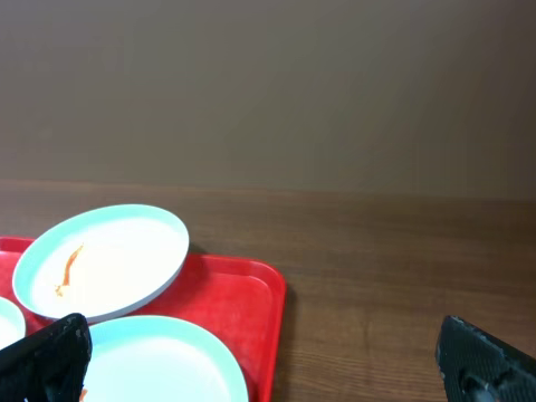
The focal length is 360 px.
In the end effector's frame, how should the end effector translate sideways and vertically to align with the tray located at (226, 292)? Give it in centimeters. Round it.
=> Go 4 centimeters left and 18 centimeters down.
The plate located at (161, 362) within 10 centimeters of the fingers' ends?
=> no
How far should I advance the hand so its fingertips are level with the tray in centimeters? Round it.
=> About 23 centimeters.
